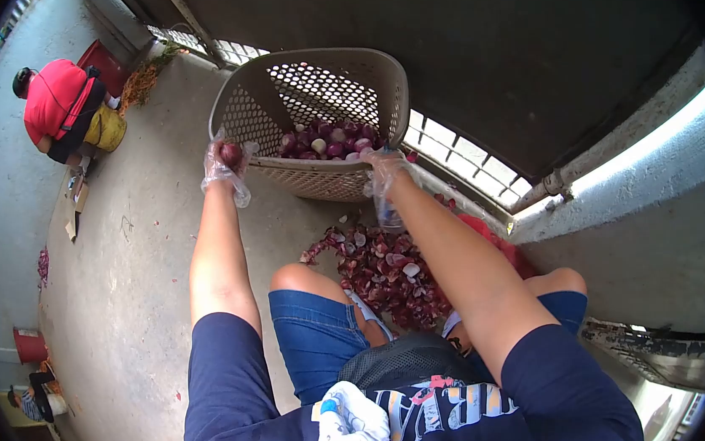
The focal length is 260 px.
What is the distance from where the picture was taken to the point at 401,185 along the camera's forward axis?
1.180 ft

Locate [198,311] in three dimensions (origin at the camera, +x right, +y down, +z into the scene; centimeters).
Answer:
(-17.1, 10.3, 23.9)

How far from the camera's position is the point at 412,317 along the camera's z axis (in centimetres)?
74.2

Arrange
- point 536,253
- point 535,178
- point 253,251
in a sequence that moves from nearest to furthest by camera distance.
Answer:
point 535,178 < point 536,253 < point 253,251

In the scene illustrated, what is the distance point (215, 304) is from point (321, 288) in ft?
0.710

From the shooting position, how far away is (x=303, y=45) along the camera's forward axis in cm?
64.3

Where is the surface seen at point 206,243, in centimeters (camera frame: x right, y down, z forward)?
(-19.1, 3.0, 30.1)

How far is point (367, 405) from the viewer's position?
0.203 metres

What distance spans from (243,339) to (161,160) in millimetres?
1212

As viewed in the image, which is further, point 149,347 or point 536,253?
point 149,347

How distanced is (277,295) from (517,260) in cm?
67.1

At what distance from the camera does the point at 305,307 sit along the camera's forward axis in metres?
0.403

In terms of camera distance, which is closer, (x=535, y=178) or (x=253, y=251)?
(x=535, y=178)

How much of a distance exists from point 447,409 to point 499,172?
2.681 ft

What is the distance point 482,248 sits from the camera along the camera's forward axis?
0.848ft

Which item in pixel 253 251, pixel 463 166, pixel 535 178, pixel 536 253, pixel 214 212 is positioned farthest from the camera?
pixel 253 251

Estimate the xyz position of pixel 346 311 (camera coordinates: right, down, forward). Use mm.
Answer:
(-11, 161, 440)

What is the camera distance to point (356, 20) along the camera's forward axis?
0.456 meters

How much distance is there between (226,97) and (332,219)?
1.622 ft

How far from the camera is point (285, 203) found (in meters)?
0.875

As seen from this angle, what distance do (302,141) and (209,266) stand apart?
58.9cm

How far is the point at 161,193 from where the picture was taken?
37.66 inches
